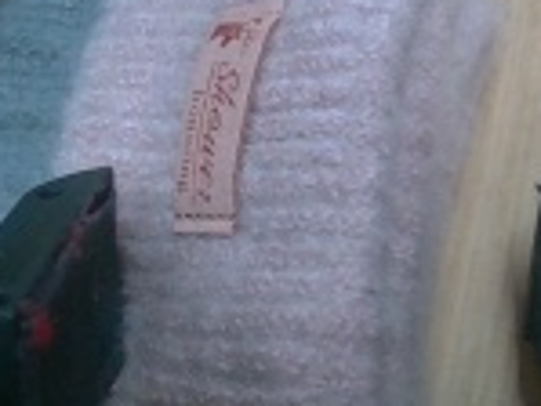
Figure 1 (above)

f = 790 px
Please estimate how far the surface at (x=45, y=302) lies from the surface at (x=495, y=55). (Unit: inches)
3.5 in.

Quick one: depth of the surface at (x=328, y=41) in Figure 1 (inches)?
4.3 in.

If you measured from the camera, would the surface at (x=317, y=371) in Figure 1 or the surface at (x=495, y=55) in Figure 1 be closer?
The surface at (x=317, y=371) in Figure 1.

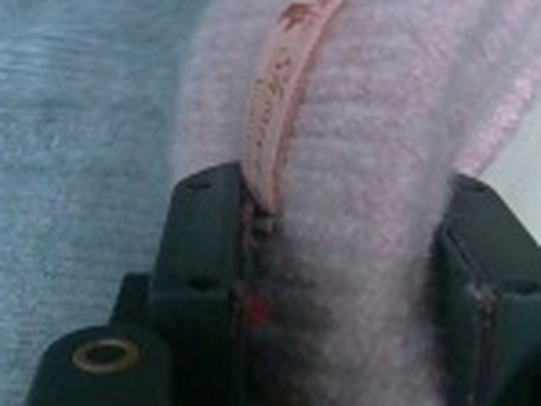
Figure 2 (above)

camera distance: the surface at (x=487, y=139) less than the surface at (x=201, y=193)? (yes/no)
No.

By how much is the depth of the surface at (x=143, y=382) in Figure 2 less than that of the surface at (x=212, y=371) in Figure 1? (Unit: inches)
1.2 in.

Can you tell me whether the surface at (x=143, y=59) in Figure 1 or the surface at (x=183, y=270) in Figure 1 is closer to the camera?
The surface at (x=183, y=270) in Figure 1.

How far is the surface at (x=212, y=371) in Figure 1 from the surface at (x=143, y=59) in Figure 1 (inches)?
1.8 in.

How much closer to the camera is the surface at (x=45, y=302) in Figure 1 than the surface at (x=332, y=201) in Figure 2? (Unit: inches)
1.0 in.

